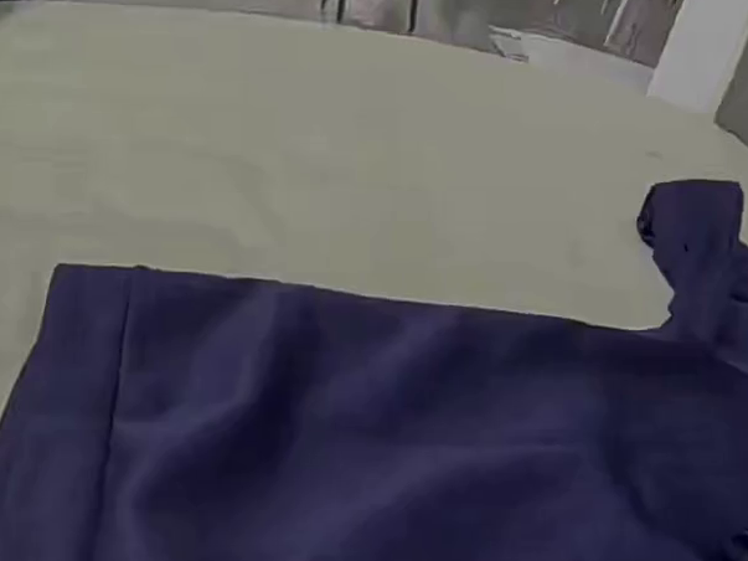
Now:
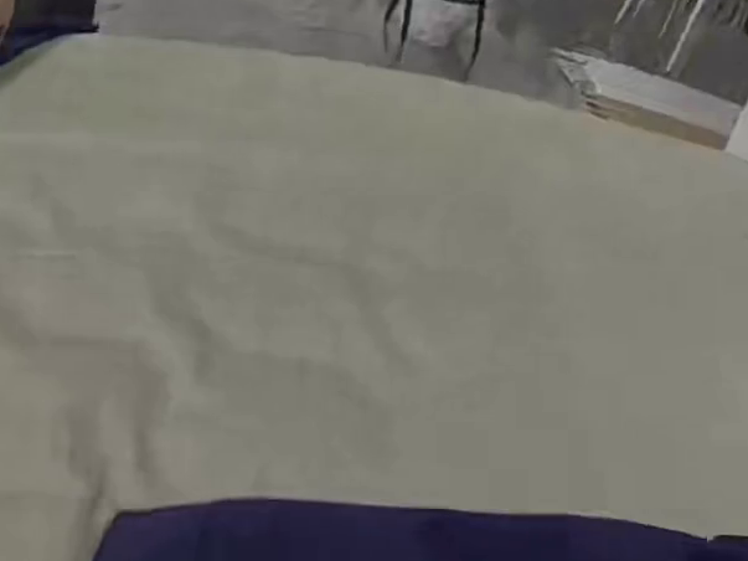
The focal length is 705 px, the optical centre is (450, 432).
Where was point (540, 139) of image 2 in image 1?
[438, 73]
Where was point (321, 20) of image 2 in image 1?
[261, 7]
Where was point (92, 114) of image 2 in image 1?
[23, 63]
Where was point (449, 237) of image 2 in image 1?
[335, 142]
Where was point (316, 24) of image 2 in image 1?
[256, 10]
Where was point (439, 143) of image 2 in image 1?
[339, 75]
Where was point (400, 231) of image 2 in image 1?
[289, 137]
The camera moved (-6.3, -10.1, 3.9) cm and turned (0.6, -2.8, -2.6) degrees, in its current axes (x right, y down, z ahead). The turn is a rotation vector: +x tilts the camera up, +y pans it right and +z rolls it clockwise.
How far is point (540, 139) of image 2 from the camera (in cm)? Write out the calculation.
Match in image 1: (438, 73)
Lens distortion: too large to triangulate
Depth by eye ≈ 80.7 cm
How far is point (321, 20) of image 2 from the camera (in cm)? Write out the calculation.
Match in image 1: (261, 7)
Lens distortion: too large to triangulate
Depth by eye ≈ 285.6 cm
